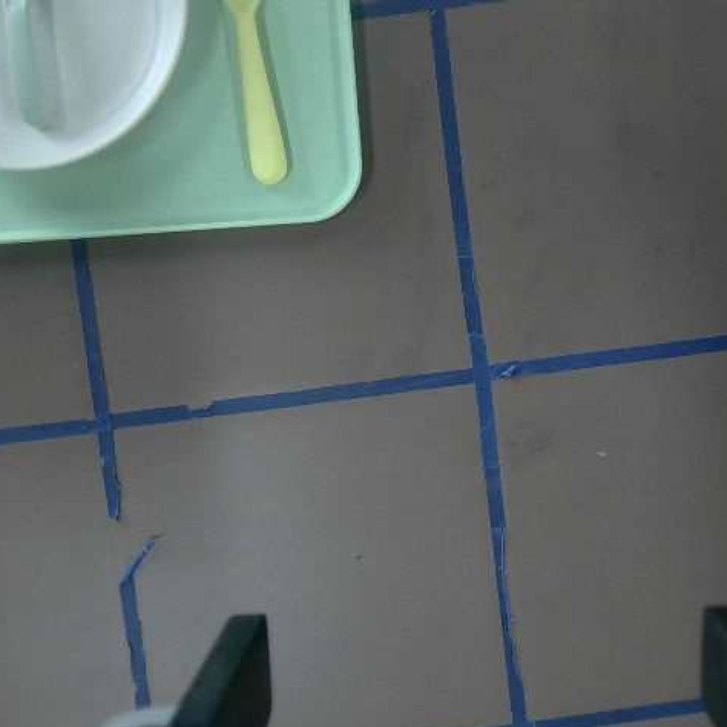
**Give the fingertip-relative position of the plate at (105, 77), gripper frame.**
Travel 214 mm left, 209 mm up and 300 mm forward.

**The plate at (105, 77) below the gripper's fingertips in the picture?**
No.

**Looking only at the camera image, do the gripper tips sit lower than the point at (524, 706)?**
No.

